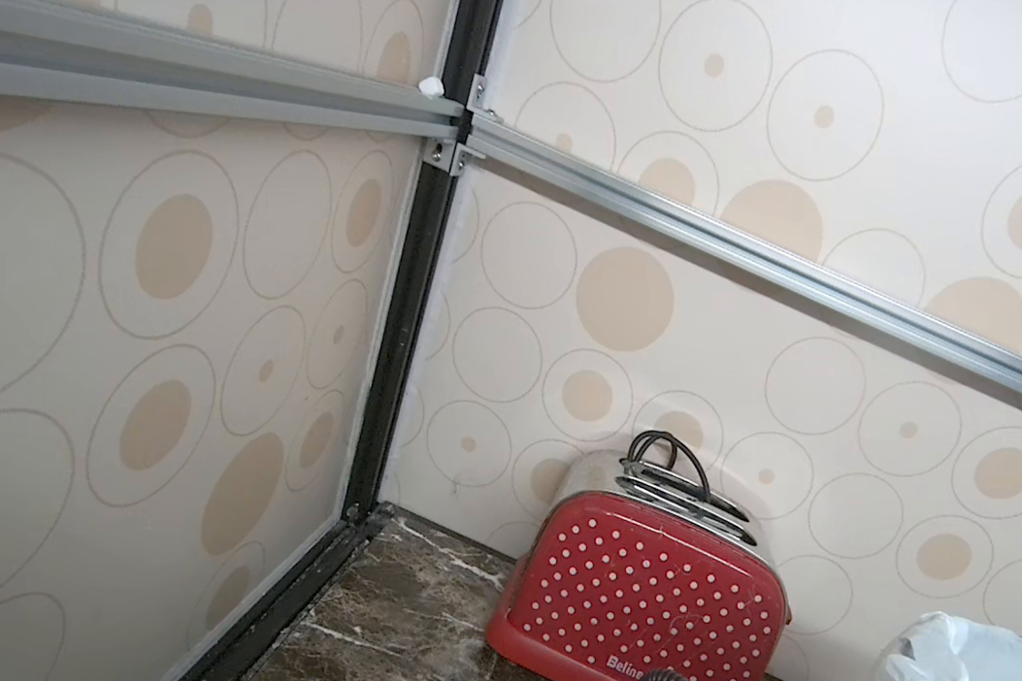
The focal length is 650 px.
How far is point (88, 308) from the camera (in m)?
0.328
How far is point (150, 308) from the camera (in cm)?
37.1
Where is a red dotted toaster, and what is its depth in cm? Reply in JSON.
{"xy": [646, 585], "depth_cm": 60.3}
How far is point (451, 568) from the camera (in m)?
0.734
